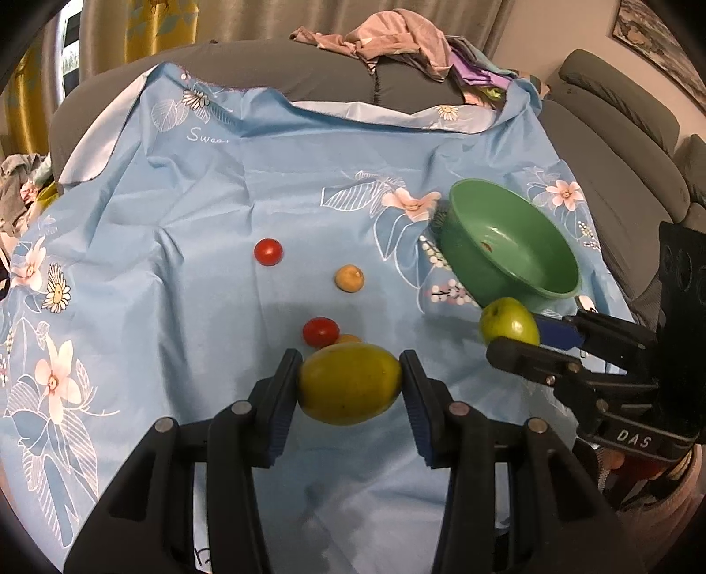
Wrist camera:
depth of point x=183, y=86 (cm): 30.8
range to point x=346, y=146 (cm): 45.6
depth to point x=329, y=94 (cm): 46.3
